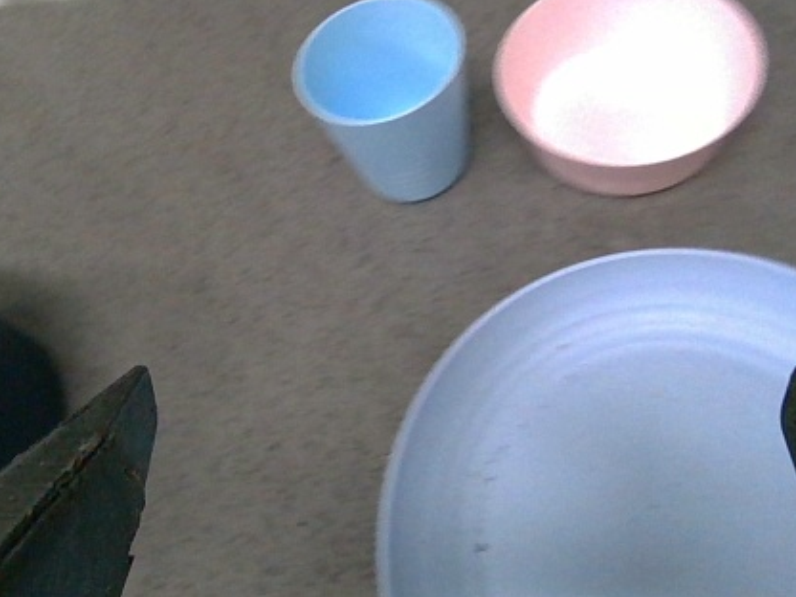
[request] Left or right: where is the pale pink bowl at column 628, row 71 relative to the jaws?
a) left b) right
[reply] b) right
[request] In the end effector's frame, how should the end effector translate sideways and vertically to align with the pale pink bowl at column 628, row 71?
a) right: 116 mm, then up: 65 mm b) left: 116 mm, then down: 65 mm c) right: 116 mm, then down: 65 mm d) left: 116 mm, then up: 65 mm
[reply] c) right: 116 mm, then down: 65 mm
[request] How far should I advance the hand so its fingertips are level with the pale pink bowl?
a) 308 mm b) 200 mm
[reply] a) 308 mm
